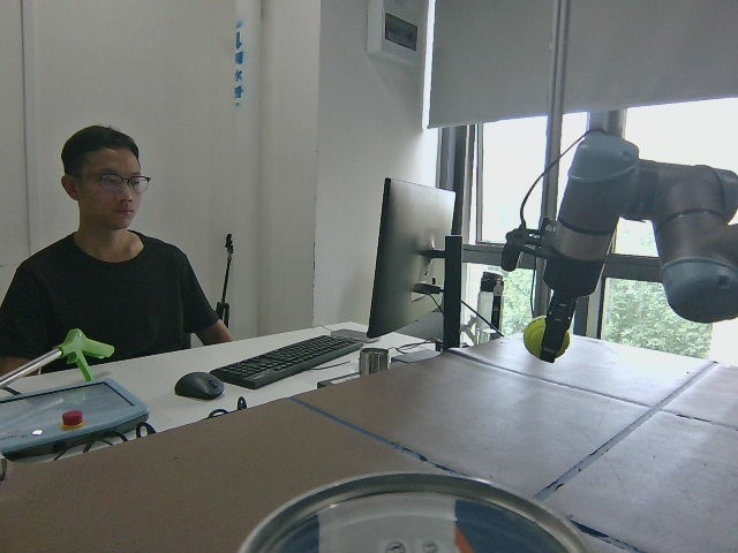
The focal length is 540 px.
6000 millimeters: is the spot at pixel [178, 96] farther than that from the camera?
Nope.
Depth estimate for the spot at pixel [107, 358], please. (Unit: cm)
139.5 centimeters or so.
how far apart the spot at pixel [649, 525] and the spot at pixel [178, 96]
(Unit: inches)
Close to 105.6 inches.
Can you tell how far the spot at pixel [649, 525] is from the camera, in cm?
Close to 49.8 centimeters.
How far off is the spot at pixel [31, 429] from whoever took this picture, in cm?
The depth is 84.0 centimeters.
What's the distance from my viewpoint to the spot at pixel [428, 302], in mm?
It's roughly 1333 millimeters from the lens.
